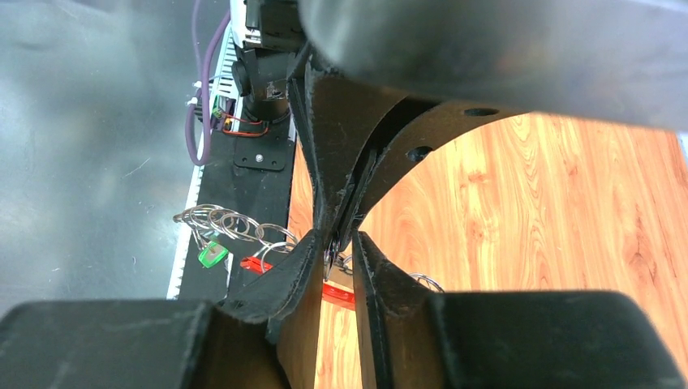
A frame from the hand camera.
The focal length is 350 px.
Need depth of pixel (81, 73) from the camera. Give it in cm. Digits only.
48.7
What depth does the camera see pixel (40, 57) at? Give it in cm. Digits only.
48.4
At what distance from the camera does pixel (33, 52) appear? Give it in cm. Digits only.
48.5
